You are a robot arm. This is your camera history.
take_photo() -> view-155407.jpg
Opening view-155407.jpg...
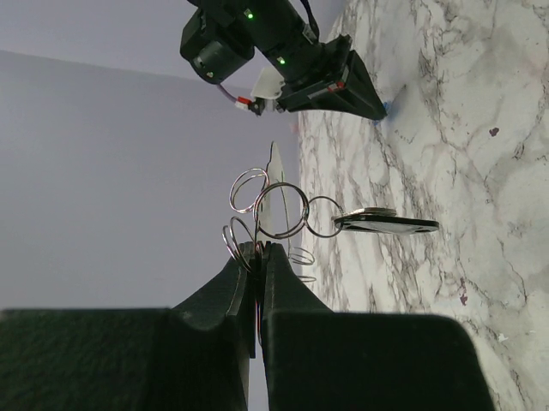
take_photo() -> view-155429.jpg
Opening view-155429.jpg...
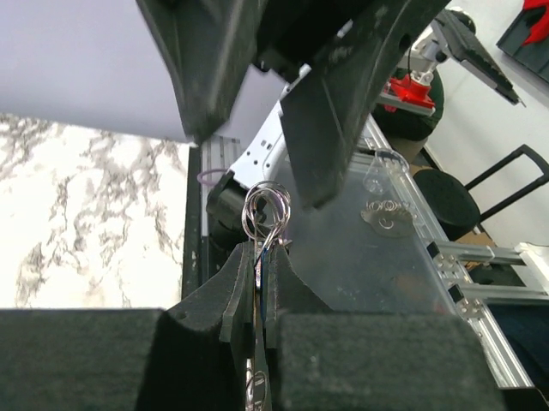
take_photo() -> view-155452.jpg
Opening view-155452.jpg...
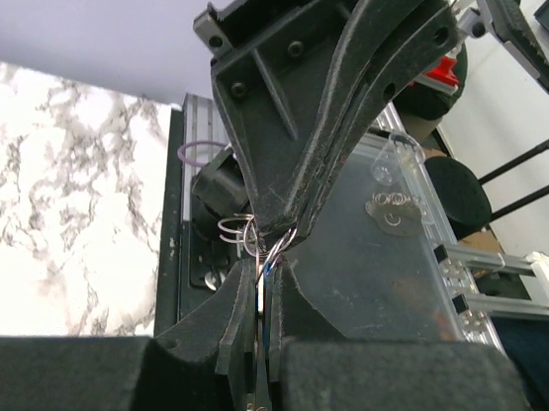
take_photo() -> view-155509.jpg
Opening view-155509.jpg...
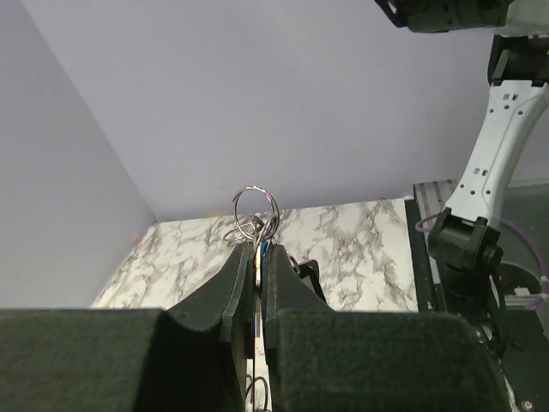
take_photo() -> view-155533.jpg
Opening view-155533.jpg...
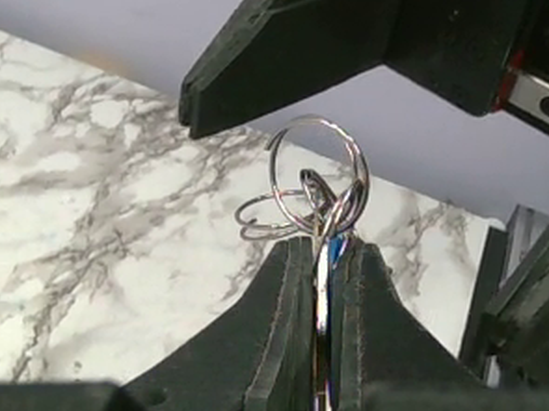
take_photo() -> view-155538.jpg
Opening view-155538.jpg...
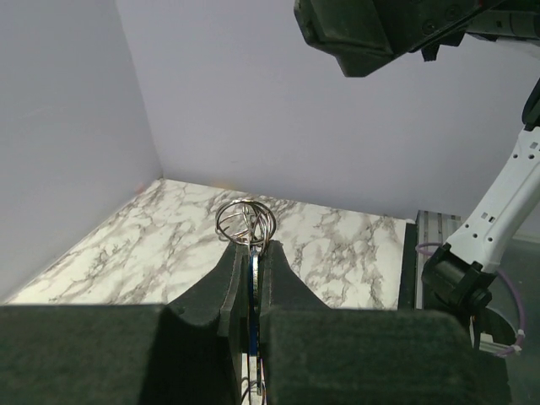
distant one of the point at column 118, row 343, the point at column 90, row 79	point at column 90, row 79
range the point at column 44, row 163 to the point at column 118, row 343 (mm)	796
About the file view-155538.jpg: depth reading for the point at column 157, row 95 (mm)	875
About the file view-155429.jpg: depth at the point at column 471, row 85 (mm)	2559
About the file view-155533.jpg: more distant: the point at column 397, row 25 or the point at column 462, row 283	point at column 462, row 283
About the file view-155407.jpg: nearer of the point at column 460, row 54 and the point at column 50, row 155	point at column 460, row 54
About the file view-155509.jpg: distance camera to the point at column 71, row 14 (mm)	700
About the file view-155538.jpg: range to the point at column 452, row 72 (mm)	611
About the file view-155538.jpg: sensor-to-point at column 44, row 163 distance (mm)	675
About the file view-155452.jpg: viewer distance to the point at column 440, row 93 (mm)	2063
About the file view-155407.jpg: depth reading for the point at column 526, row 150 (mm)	258
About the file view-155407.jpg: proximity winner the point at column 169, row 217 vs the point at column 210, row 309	point at column 210, row 309
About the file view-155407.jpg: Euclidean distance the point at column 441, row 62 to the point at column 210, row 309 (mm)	393
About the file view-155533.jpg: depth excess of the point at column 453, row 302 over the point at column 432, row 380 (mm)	614
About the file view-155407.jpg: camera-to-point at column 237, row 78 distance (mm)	914
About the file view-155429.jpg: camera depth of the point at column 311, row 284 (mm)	598
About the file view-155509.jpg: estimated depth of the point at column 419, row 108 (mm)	684
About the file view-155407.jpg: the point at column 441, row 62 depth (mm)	364
